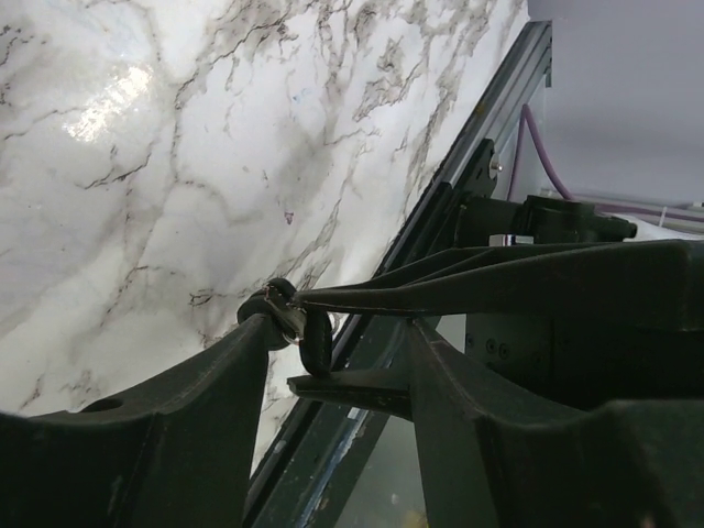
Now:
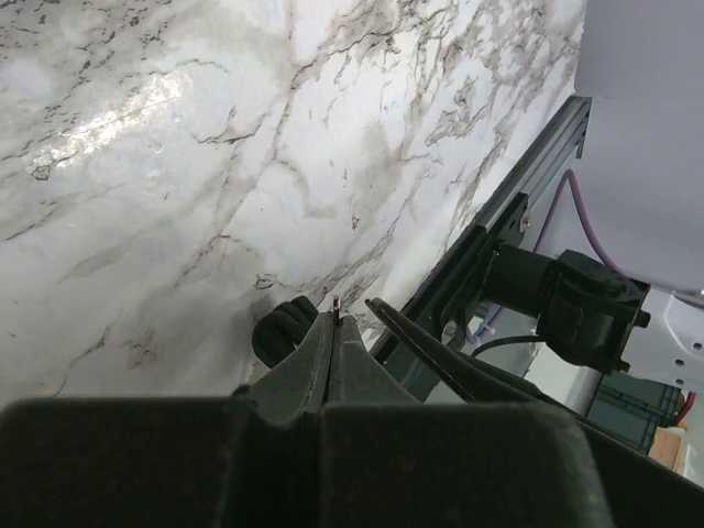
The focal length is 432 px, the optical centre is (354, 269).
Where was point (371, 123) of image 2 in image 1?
[282, 118]
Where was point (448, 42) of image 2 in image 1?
[355, 10]
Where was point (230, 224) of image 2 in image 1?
[145, 255]
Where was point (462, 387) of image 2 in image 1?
moved
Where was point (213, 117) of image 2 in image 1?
[94, 160]
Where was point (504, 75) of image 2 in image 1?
[435, 25]
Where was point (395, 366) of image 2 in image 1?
[375, 336]
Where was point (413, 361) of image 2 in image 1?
[394, 326]
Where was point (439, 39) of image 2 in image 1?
[343, 10]
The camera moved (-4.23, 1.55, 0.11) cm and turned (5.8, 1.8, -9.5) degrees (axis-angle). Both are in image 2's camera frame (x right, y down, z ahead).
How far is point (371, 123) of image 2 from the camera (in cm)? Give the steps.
In image 1: (282, 118)
Lens distortion: small
Without the rotation = (282, 118) rotated by (-5.8, -1.8, 9.5) degrees = (292, 154)
Shift in x = 292 − 371 = -79 px
Pixels from centre = 292 − 354 = -62 px
Depth = (focal length × move right − pixels from centre × move ahead) / shift = (432 × (-4.23) − (-62) × 0.11) / (-79) = (-1827.36 − (-6.82)) / (-79) = -1820.54 / (-79) = 23.0 cm
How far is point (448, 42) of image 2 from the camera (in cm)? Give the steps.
In image 1: (355, 10)
Lens distortion: small
Without the rotation = (355, 10) rotated by (-5.8, -1.8, 9.5) degrees = (379, 69)
Shift in x = 379 − 448 = -69 px
Pixels from centre = 379 − 354 = 25 px
Depth = (focal length × move right − pixels from centre × move ahead) / shift = (432 × (-4.23) − 25 × 0.11) / (-69) = (-1827.36 − 2.75) / (-69) = -1830.11 / (-69) = 26.5 cm
